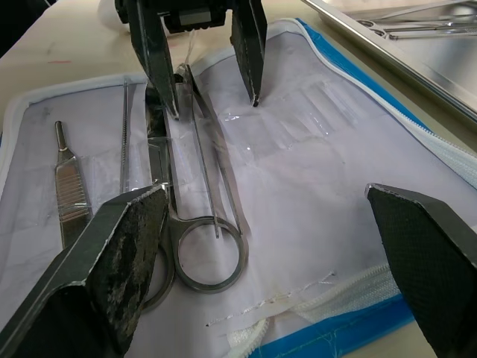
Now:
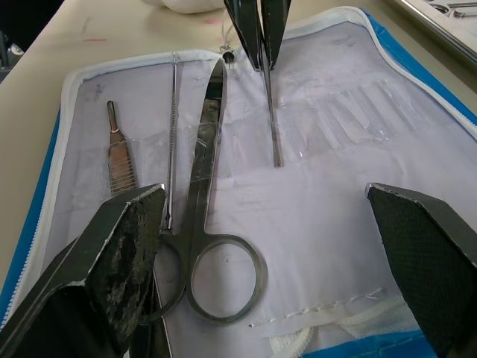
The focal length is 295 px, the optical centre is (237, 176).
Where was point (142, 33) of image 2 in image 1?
[106, 54]
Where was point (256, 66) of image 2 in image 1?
moved
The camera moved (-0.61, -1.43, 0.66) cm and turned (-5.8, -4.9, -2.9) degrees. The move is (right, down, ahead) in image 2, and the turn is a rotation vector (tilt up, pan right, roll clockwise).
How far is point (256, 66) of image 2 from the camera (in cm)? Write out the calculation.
Same point in image 1: it moved, so can't triangulate
Estimated depth ≈ 13.8 cm
